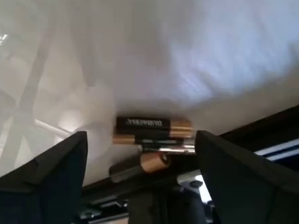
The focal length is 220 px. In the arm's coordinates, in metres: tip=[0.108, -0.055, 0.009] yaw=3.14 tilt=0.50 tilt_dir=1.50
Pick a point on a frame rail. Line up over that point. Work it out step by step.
Frame rail: pixel (287, 126)
Where the gripper would land: (142, 100)
Offset right in the image ≈ 0.083 m
Offset up in the image ≈ -0.009 m
Image right, in the arm's axes = (cos(yaw), sin(yaw)) = (cos(3.14), sin(3.14)) = (-1.000, 0.002)
Image up, in the arm's axes = (-sin(yaw), cos(yaw)) = (-0.002, -1.000)
Move = offset right × image right + offset up × image up = 0.083 × (-1.000, 0.002) + (-0.009) × (-0.002, -1.000) = (-0.083, 0.009) m
New position = tip + move = (0.108, -0.055) + (-0.083, 0.009) = (0.025, -0.046) m
Distance to move = √((-0.083)² + 0.009²) = 0.083 m
Already lined up (within 0.02 m)? 0.083 ≥ 0.02, so no
